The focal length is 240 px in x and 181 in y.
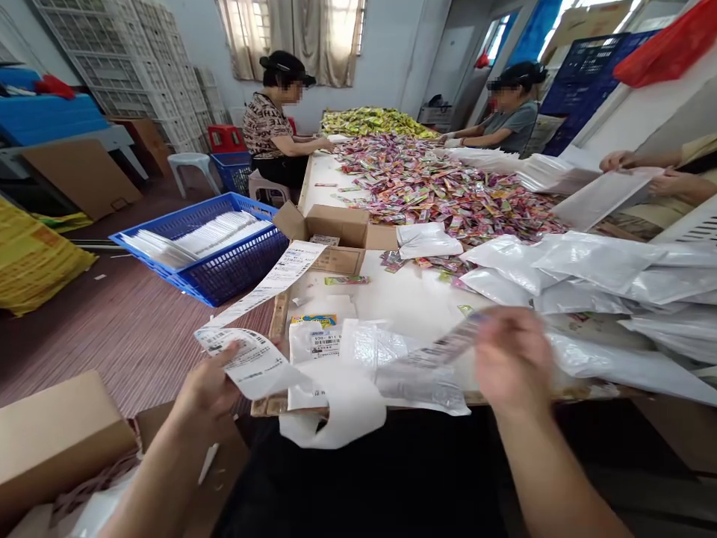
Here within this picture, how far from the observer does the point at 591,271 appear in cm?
53.8

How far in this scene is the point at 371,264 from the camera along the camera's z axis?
0.677m

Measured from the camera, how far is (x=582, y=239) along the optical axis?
62.8cm

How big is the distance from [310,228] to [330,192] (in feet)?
1.600

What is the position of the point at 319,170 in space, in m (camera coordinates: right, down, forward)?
(-0.220, -0.718, 1.291)

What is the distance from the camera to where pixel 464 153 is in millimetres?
1345

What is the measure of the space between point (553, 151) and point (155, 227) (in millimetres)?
4192

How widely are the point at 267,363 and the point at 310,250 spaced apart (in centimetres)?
29.0

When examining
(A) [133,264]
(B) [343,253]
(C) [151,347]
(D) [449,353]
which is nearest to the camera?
(D) [449,353]

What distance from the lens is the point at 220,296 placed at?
1.224m

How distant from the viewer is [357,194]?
1042 mm

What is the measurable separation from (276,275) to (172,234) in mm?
1083

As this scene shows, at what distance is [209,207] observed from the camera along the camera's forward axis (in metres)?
1.299

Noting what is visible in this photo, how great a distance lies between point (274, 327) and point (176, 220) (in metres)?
1.144

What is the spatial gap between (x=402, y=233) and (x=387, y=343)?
0.474 metres

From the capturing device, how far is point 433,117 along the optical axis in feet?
12.357

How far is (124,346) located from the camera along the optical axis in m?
1.054

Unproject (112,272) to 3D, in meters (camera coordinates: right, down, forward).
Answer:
(-1.613, 0.028, 1.459)

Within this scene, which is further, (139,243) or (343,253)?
(139,243)

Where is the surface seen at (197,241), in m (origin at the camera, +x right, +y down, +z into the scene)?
(-0.839, -0.190, 1.182)

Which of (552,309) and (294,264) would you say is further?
(552,309)

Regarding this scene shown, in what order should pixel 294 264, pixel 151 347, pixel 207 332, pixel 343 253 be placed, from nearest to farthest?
pixel 207 332 → pixel 294 264 → pixel 343 253 → pixel 151 347

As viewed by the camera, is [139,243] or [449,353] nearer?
[449,353]
